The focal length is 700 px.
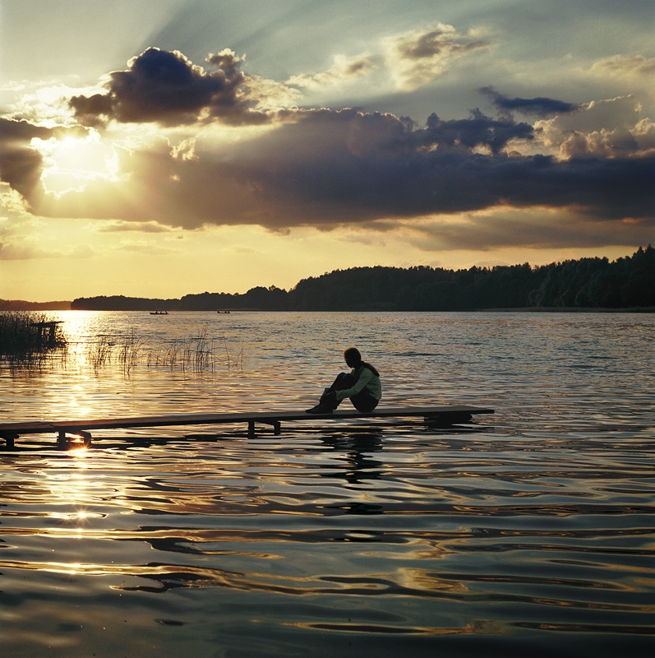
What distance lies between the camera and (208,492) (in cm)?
1098

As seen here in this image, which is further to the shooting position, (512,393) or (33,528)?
(512,393)

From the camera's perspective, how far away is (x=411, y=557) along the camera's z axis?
25.5 ft

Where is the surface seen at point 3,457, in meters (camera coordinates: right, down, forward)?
(-6.64, 2.64, 14.43)

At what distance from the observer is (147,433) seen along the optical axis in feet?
57.5

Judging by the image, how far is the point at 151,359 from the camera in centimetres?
4766

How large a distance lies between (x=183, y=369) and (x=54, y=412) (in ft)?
59.1

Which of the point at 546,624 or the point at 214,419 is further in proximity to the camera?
the point at 214,419

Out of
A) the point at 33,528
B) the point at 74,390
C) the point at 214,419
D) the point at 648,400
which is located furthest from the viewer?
the point at 74,390

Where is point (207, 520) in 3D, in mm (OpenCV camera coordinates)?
(-1587, 2527, 9312)

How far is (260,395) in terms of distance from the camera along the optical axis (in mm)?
27453

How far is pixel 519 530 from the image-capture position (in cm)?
882

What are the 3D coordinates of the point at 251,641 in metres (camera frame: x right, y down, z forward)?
(-0.62, 2.54, 5.71)

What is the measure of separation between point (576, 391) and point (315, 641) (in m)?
23.7

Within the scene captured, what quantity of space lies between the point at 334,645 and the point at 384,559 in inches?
82.9

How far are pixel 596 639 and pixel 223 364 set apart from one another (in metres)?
39.1

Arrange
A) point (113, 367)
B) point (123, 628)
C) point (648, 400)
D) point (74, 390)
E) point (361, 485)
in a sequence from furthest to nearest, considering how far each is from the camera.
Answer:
point (113, 367) > point (74, 390) > point (648, 400) > point (361, 485) > point (123, 628)

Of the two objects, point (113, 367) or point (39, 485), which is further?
point (113, 367)

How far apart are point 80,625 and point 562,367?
3690 centimetres

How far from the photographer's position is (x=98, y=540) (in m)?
8.34

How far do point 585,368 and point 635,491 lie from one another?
29.5m

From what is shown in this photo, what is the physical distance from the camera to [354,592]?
22.1 feet

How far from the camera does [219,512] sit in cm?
969
